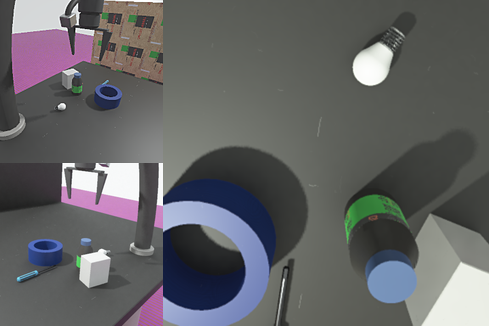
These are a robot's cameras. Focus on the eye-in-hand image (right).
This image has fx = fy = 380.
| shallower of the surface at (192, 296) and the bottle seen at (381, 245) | The bottle seen at (381, 245) |
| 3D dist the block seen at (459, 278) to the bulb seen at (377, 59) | 16.0 centimeters |
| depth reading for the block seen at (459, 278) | 25.8 centimeters |
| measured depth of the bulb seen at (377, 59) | 26.5 centimeters |
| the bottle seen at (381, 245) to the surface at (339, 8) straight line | 17.1 centimeters |
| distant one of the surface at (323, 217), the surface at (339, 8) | The surface at (323, 217) |
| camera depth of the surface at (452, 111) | 30.2 centimeters |
